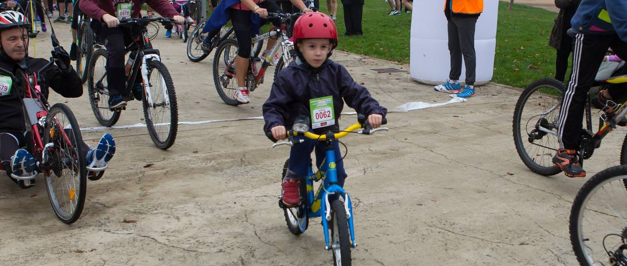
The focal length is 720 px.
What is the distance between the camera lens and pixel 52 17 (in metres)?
20.1

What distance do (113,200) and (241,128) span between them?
7.62 ft

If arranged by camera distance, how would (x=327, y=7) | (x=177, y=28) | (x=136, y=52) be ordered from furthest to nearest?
(x=327, y=7)
(x=177, y=28)
(x=136, y=52)

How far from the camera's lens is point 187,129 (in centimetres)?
717

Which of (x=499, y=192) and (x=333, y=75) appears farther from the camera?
(x=499, y=192)

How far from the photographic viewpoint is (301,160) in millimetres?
3866

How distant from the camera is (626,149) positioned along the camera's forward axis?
4.75 meters

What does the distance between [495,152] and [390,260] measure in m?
2.61

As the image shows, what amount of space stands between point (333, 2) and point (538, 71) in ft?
33.1

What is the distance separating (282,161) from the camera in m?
5.91

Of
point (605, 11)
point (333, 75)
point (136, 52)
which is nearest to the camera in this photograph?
point (333, 75)

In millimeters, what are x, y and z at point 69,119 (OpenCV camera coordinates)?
(-1452, -85, 4446)

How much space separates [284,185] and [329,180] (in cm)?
47

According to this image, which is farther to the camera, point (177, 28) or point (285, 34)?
point (177, 28)

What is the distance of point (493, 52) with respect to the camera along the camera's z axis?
9514 millimetres

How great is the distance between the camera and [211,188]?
5.26 metres

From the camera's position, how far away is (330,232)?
11.9ft

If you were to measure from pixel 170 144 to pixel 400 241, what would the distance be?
2794 mm

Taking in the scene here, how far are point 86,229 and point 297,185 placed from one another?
1.41 m

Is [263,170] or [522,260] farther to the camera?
[263,170]

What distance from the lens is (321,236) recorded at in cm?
444

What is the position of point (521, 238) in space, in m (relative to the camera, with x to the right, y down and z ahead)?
(1.25, 0.63, 4.27)

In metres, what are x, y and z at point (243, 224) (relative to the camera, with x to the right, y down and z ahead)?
(-0.43, 0.57, 4.55)
